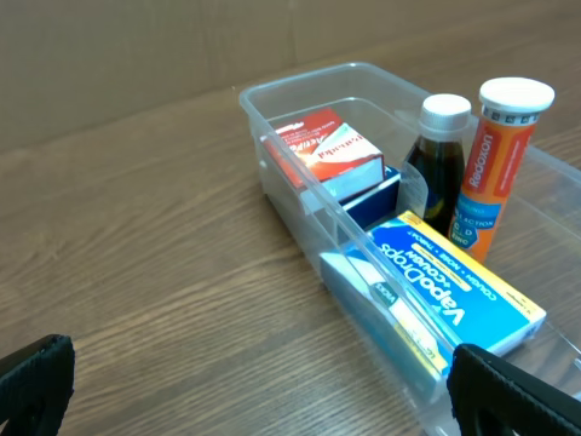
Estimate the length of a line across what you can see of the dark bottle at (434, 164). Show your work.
Physical span ≈ 8.9 cm
Edge pixels: (429, 223), (442, 95)
Span in the image = √((442 - 429)² + (223 - 95)²) = 129 px
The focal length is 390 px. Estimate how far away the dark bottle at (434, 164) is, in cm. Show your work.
Depth = focal length · physical span / span in the image = 390 · 8.9 / 129 = 26.9 cm
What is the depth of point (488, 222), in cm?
24.6
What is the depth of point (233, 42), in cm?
59.8
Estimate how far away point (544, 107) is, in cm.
19.5
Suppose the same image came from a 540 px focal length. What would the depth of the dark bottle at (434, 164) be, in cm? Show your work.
Depth = focal length · physical span / span in the image = 540 · 8.9 / 129 = 37.3 cm
